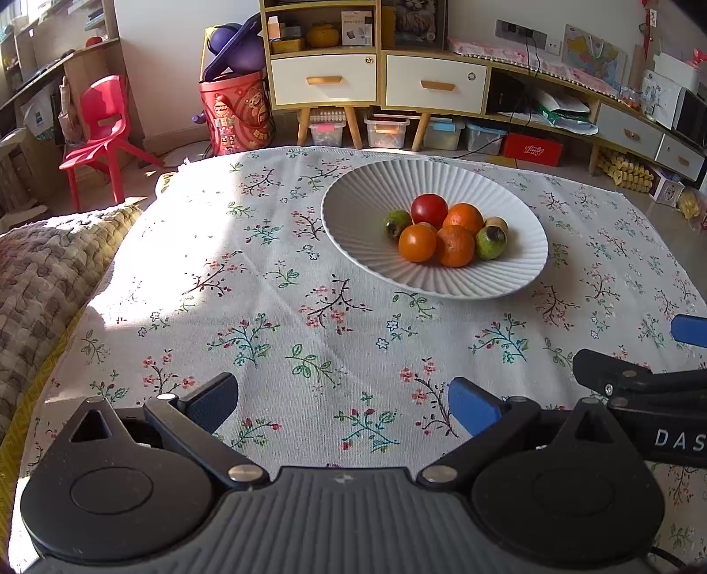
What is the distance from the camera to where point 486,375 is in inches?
8.63

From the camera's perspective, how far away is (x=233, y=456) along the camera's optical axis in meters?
0.066

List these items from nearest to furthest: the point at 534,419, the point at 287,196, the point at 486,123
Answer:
the point at 534,419 → the point at 287,196 → the point at 486,123

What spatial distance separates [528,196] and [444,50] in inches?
38.22

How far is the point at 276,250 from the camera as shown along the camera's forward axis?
306 millimetres

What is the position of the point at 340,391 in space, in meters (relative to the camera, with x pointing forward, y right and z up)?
(0.216, -0.002, -0.060)

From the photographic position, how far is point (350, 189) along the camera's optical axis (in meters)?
0.313

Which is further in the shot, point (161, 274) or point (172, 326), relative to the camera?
point (161, 274)

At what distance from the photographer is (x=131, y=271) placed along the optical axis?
0.289m

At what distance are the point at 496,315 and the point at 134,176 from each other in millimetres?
1585

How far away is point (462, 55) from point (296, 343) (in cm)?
121.0

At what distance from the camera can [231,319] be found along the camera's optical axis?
0.835 ft

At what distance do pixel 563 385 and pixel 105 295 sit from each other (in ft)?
1.365

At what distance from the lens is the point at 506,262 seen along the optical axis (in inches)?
10.24

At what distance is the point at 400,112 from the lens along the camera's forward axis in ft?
3.589

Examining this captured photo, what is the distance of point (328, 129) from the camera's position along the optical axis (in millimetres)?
1137

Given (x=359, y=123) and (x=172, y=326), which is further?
(x=359, y=123)

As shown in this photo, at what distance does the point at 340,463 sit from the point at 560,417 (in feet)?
0.457

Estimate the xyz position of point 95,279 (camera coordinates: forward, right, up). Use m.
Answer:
(0.306, -0.292, 0.026)

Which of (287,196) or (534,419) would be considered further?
(287,196)

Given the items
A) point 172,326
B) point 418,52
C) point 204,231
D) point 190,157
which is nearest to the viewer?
point 172,326

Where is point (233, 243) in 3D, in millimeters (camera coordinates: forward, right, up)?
(315, -110, 58)

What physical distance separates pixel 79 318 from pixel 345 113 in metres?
1.127
